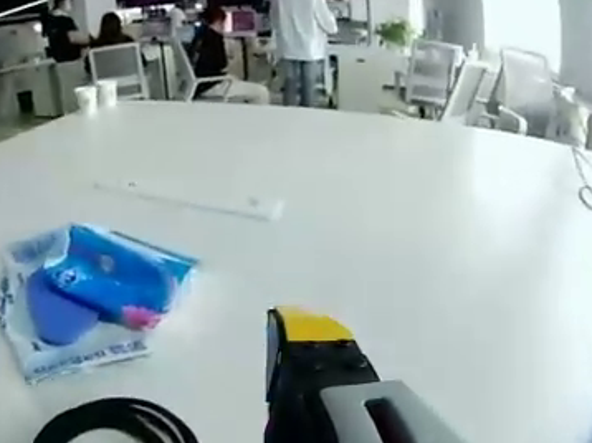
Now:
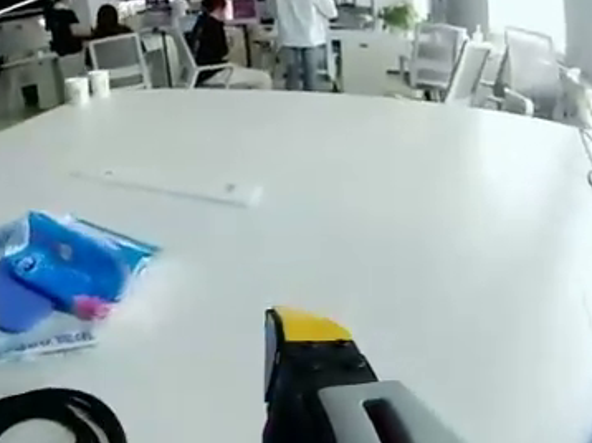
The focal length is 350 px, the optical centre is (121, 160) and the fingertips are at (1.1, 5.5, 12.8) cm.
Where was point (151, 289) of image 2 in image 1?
[192, 300]
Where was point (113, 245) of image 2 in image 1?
[156, 258]
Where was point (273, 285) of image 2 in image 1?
[302, 294]
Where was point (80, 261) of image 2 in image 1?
[122, 273]
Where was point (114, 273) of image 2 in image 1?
[160, 285]
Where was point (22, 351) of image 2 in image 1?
[78, 364]
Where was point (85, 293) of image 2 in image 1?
[132, 304]
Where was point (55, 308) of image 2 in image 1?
[100, 319]
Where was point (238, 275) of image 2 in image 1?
[271, 285]
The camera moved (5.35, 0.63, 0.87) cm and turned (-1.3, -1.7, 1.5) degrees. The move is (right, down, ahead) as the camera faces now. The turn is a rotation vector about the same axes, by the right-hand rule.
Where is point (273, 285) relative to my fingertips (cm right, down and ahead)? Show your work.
In image 1: (302, 294)
Lens distortion: too large to triangulate
Depth ≈ 27.5 cm
Right of the camera ≈ 13.4 cm
Down from the camera ≈ 11.1 cm
Offset = (right, down, depth) - fingertips = (13.4, 11.1, 27.5) - (1.1, 5.5, 12.8) = (12.3, 5.6, 14.7) cm
Would closing now pinch that exact spot? no
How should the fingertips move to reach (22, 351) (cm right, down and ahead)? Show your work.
In image 1: (78, 364)
Lens distortion: too large to triangulate
Depth ≈ 22.5 cm
Right of the camera ≈ -7.4 cm
Down from the camera ≈ 14.2 cm
Offset = (right, down, depth) - fingertips = (-7.4, 14.2, 22.5) - (1.1, 5.5, 12.8) = (-8.5, 8.7, 9.7) cm
Would closing now pinch that exact spot? no
